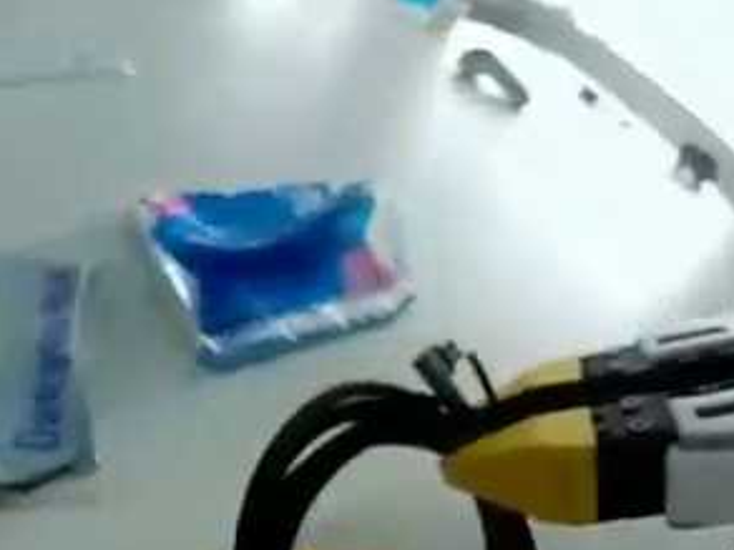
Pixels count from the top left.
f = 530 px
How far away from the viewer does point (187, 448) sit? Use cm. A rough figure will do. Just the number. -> 18
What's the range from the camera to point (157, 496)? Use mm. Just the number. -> 163
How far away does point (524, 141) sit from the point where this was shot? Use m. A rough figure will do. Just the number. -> 0.64
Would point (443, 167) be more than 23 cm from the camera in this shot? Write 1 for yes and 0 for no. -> 1
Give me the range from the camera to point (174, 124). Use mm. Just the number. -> 347
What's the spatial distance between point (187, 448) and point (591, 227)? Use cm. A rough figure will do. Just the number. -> 48
